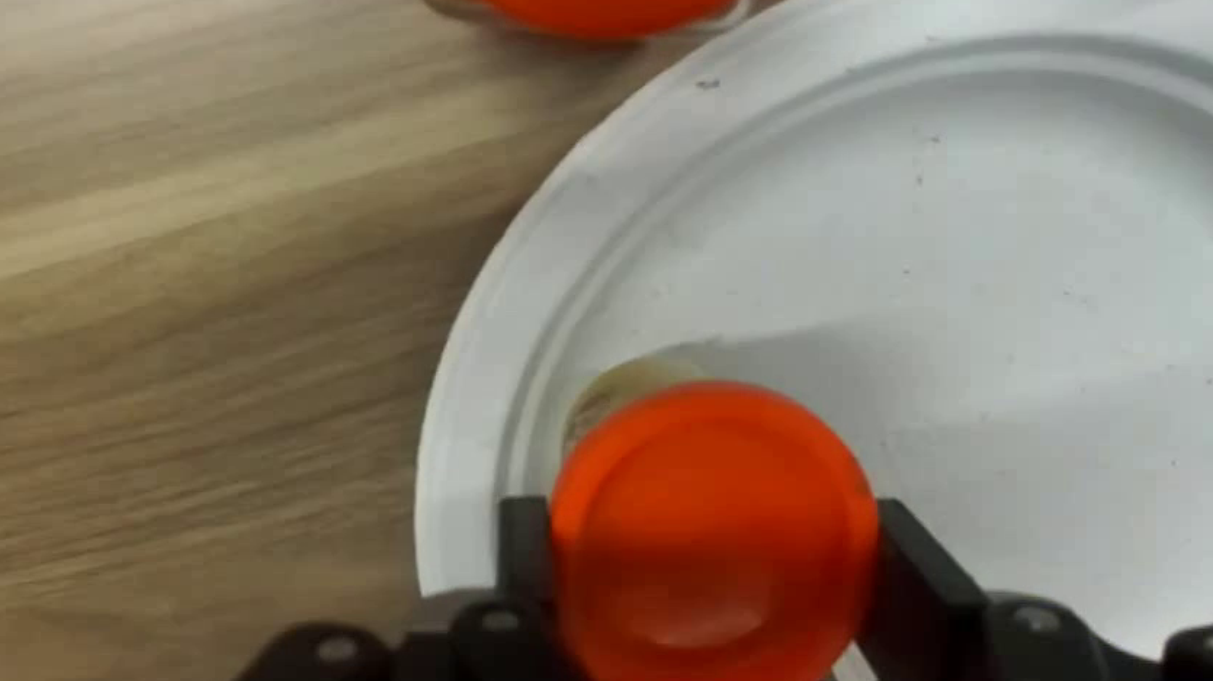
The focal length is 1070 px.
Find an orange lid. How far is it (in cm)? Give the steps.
Location: (709, 587)
Edges: (552, 513), (870, 593)
Apparent size = sqrt((870 - 552)^2 + (593 - 513)^2) = 328 px
Physical size ≈ 4.8 cm
Distance from the camera = focal length * physical size / apparent size = 1070 * 4.8 / 328 = 15.7 cm
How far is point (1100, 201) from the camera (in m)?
0.206
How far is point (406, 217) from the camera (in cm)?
21.8
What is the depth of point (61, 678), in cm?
26.1
